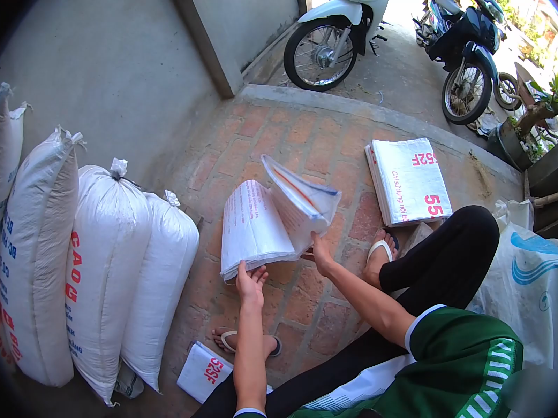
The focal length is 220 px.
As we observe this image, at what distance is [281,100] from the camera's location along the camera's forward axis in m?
1.003

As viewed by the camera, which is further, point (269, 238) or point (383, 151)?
point (383, 151)

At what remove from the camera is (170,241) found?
56.7cm

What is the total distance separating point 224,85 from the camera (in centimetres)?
99.1

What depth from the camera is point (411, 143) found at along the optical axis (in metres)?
0.728

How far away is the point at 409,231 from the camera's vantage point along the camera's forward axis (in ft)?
2.292

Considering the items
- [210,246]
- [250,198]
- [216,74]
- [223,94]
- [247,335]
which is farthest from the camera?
[223,94]

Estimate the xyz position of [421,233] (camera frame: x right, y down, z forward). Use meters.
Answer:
(0.471, 0.082, 0.594)

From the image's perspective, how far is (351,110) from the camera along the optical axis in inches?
35.49

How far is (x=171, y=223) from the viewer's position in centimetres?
58.0

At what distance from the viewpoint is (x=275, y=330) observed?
26.23 inches

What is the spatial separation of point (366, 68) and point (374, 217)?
1.368 meters

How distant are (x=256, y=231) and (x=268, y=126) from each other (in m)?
0.563

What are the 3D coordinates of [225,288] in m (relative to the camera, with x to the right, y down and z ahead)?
(-0.201, 0.295, 0.747)

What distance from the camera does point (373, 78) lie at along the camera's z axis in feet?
4.249

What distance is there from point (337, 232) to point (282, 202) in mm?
229

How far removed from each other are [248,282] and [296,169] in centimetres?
51.1

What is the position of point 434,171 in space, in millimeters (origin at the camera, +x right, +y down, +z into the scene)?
(609, -150, 672)

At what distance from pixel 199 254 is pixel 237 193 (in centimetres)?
29.2

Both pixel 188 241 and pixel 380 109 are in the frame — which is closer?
pixel 188 241

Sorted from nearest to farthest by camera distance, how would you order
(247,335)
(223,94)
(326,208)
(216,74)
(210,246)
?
(247,335) < (326,208) < (210,246) < (216,74) < (223,94)

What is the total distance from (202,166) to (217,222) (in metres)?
0.304

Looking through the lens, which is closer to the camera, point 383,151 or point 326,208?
point 326,208
